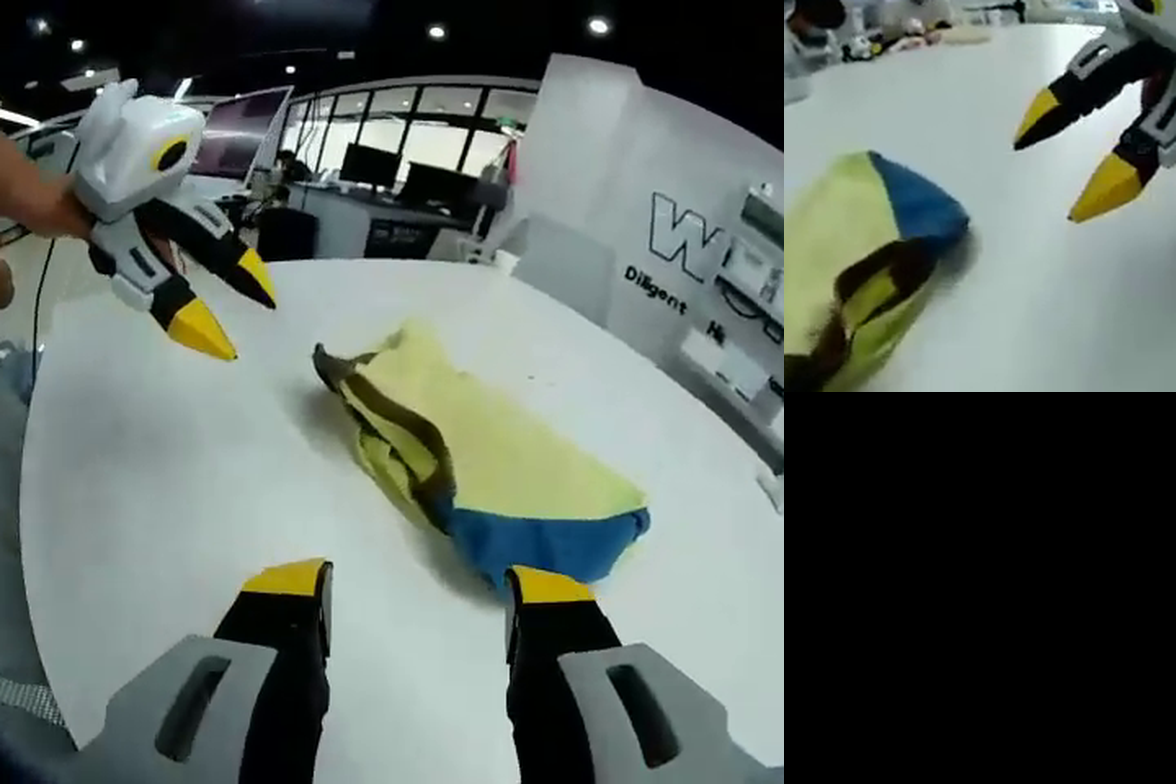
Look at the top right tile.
Quick one: depth of the white table near column 1103, row 345, in cm? A rough figure will do.
23

Which is nearest the camera out of the point at column 918, row 256 and the point at column 942, row 194?
point at column 918, row 256

Is the point at column 1089, row 74 less than 10 centimetres from the camera?
No.

What's the camera's distance to the point at column 1089, row 85, in cm? A rough figure will do.
24

The point at column 1134, row 138 is less than 40 centimetres from camera, true?
Yes.

